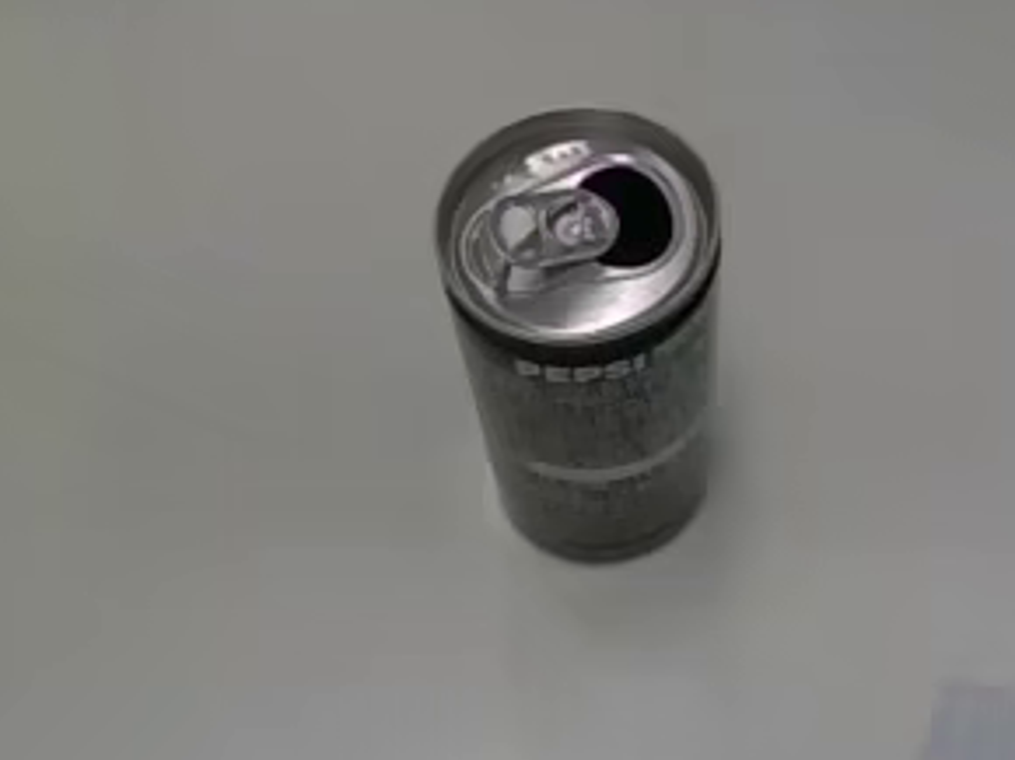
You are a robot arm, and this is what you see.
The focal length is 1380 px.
3 in of clearance, enough for the small dark can?
(1) No
(2) Yes
(2) Yes

What's the camera's distance to the small dark can?
(1) 9.6 in
(2) 36.2 in
(3) 18.6 in
(1) 9.6 in

